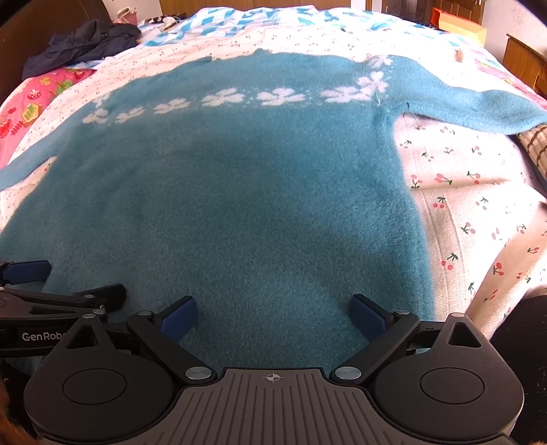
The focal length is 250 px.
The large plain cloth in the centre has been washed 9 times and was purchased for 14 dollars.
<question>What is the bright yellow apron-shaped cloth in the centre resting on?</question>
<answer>It is teal, not yellow; it rests on a pale printed fabric.</answer>
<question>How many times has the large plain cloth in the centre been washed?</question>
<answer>The large plain cloth has been washed 9 times.</answer>
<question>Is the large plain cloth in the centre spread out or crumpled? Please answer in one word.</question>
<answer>Spread</answer>
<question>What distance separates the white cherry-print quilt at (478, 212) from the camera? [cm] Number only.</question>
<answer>15.2</answer>
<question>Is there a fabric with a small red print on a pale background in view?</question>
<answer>Yes, there is.</answer>
